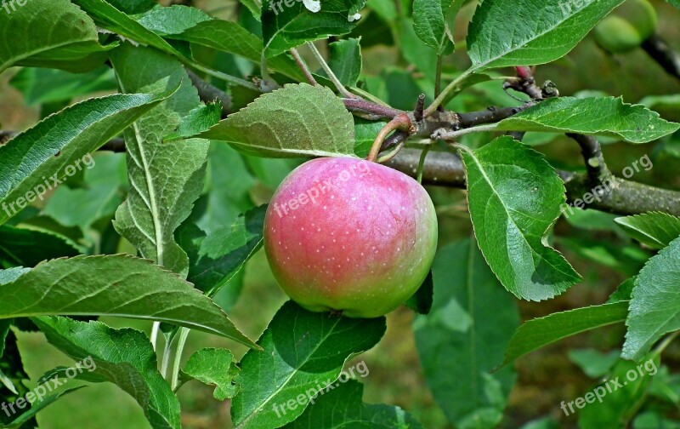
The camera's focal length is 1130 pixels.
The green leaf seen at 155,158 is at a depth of 0.462 meters.
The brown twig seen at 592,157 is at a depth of 0.506 meters.
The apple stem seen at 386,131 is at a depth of 0.447 meters.
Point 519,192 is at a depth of 0.445 meters.
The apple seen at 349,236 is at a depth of 0.424 meters.
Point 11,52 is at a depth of 0.457 meters.
